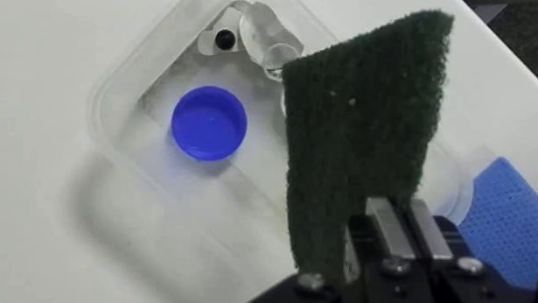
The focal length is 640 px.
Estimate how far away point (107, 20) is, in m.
0.33
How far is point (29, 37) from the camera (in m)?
0.33
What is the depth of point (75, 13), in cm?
32.4
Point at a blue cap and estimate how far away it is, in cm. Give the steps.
Location: (208, 115)
Edge pixels: (183, 96), (235, 149)
Apparent span = sqrt((235 - 183)**2 + (149 - 96)**2) = 74 px
Real span ~ 3.8 cm
Depth = focal length * real span / apparent span = 640 * 3.8 / 74 = 32.9 cm
